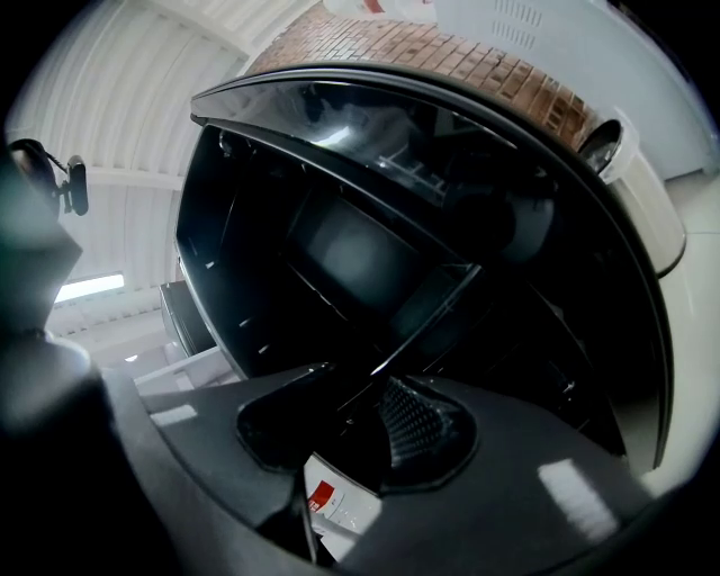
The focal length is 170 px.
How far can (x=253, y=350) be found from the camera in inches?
10.71

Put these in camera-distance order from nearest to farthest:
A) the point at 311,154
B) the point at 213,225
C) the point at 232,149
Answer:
the point at 311,154 → the point at 232,149 → the point at 213,225

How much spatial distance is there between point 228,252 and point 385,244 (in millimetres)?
421

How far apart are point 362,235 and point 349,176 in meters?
0.327

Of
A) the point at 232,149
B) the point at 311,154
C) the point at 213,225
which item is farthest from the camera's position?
the point at 213,225

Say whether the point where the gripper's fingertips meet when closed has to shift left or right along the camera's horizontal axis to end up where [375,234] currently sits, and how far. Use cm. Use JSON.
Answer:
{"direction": "right", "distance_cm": 4.3}

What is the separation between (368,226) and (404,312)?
239 mm

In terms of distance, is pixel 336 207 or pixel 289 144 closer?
pixel 289 144

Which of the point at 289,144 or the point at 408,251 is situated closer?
the point at 289,144

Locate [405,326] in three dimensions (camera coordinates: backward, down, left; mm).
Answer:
(-427, 110, -116)

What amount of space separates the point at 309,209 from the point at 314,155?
1.336ft

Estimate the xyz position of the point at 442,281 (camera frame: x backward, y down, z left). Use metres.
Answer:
(-0.371, -0.006, -0.189)

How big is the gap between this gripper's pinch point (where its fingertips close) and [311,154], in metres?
0.169

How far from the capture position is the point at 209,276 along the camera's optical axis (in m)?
0.325

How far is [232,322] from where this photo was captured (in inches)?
11.24

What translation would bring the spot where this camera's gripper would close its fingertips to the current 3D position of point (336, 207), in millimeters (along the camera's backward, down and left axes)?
(-345, -270, 61)

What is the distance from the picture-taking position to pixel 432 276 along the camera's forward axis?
379 millimetres

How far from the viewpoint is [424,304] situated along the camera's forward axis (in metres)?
0.398

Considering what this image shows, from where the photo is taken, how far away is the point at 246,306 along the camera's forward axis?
33.5cm

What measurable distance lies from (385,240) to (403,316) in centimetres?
20.0

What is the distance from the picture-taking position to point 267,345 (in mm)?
296

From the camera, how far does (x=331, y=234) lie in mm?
474

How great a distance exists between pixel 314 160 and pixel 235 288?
1.199ft

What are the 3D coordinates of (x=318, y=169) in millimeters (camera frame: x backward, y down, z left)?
(-121, -94, 34)

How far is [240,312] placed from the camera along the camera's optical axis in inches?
12.33
